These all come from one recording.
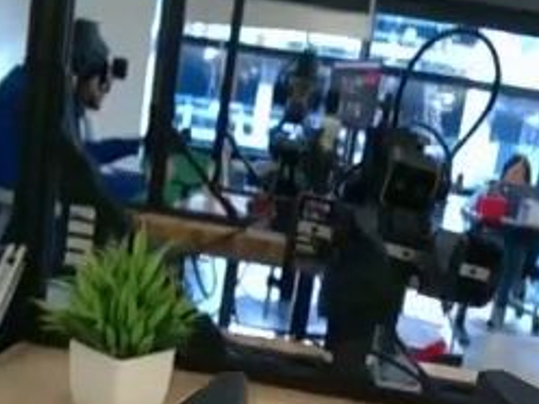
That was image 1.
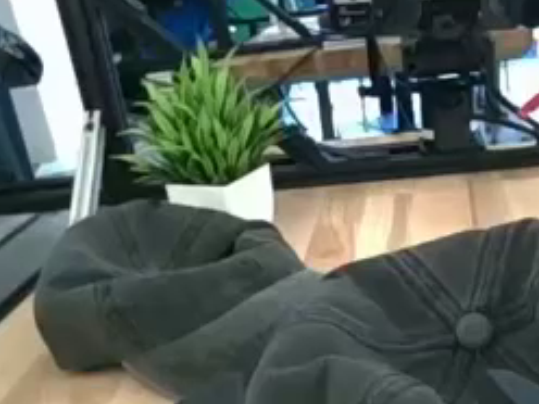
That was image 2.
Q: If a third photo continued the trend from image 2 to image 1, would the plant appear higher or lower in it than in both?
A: Lower.
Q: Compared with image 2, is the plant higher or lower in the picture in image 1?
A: Lower.
